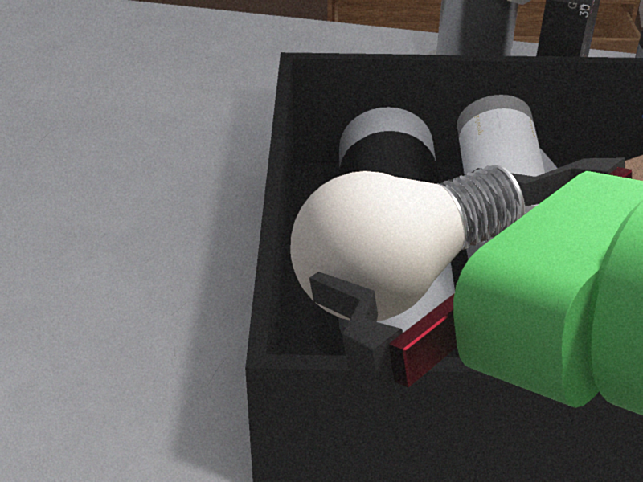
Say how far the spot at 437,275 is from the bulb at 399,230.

about 29 mm

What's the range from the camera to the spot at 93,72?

about 1053 mm

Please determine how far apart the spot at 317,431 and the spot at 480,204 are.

about 293 mm

